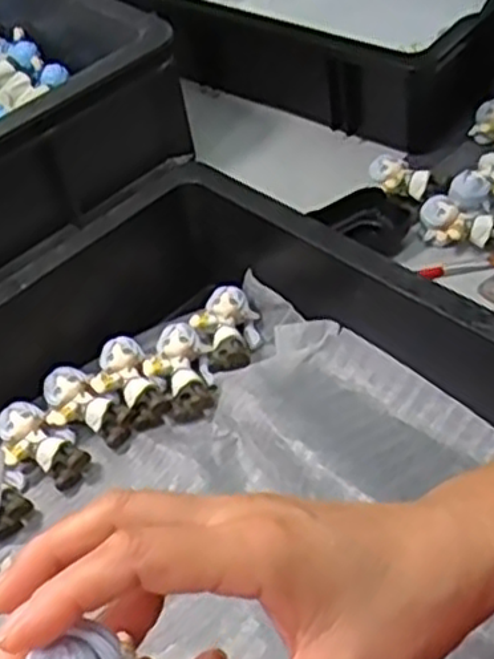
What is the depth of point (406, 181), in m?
0.591
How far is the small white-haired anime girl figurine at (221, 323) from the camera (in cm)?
52.9
